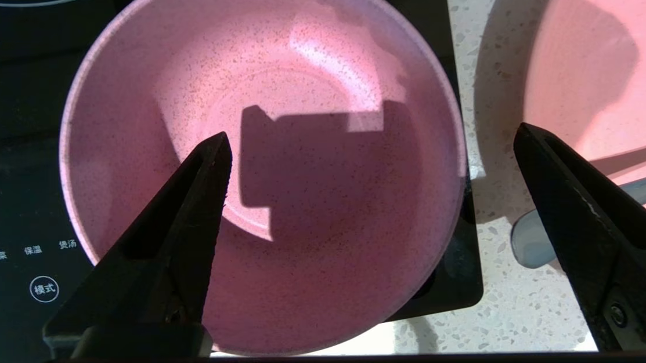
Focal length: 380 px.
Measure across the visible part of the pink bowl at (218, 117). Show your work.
Actual span ≈ 12.3 cm
Edge pixels: (99, 36), (435, 265)
Span in the image = √((435 - 99)² + (265 - 36)²) = 407 px
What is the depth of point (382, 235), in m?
0.14
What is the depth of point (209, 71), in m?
0.15
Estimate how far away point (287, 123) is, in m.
0.16
